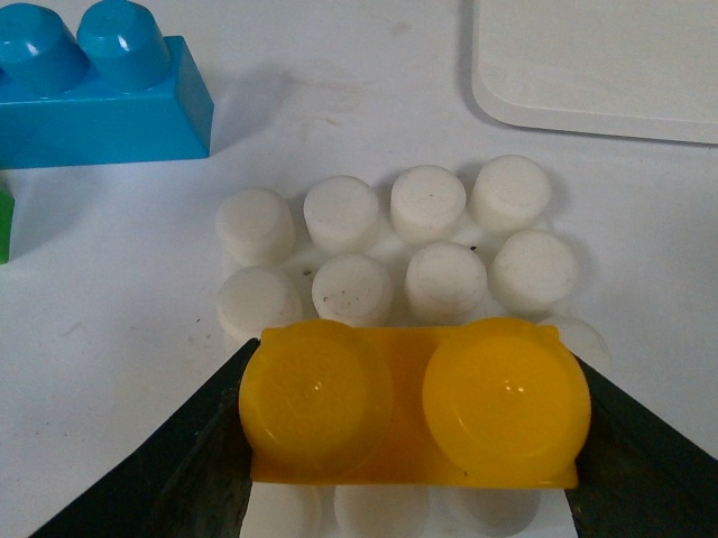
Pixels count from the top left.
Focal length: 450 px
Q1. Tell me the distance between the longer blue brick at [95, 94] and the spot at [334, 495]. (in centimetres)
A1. It comes to 15.8 centimeters.

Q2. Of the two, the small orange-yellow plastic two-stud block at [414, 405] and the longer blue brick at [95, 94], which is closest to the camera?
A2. It's the small orange-yellow plastic two-stud block.

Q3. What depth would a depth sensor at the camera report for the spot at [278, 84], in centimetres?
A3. The depth is 21.4 centimeters.

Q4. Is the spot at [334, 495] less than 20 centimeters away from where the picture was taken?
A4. Yes

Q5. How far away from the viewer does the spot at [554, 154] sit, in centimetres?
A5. I'd estimate 19.7 centimeters.

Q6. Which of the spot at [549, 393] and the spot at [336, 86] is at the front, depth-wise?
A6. The nearer one is the spot at [549, 393].

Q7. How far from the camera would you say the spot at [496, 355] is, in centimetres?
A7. Roughly 7.1 centimeters from the viewpoint.

